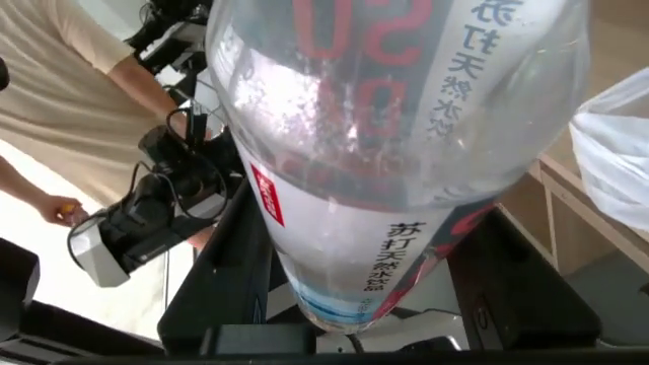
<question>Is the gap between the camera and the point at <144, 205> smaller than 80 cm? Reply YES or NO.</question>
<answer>YES</answer>
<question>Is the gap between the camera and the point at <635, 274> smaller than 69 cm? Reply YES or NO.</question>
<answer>NO</answer>
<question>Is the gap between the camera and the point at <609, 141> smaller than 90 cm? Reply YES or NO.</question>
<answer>YES</answer>
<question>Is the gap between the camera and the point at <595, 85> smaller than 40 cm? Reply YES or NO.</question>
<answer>NO</answer>
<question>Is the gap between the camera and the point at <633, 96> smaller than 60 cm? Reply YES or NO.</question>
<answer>YES</answer>
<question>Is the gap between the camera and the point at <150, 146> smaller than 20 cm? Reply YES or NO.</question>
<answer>NO</answer>
